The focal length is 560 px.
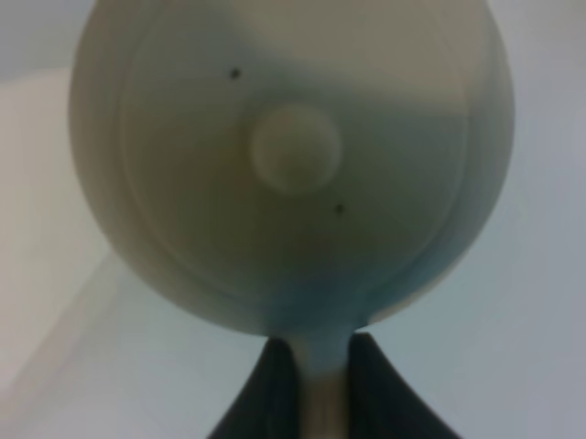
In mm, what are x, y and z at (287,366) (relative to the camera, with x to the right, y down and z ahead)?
(-1, 26, 101)

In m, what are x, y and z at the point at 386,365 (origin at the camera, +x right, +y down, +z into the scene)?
(0.016, 0.025, 0.098)

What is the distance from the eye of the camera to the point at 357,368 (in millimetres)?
100

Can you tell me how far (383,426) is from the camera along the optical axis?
0.082 meters

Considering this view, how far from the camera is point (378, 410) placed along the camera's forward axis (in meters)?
0.086

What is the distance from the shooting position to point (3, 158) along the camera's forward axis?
19.6 cm

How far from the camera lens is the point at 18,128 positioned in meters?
0.194

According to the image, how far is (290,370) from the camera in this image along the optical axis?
10.0 cm

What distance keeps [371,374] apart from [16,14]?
14.9 cm

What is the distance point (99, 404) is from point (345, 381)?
16.1cm

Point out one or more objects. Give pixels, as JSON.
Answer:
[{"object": "brown teapot", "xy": [294, 156]}]

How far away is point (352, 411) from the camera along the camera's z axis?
0.104 metres

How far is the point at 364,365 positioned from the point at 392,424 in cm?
1.9

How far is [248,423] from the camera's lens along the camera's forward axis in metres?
0.084
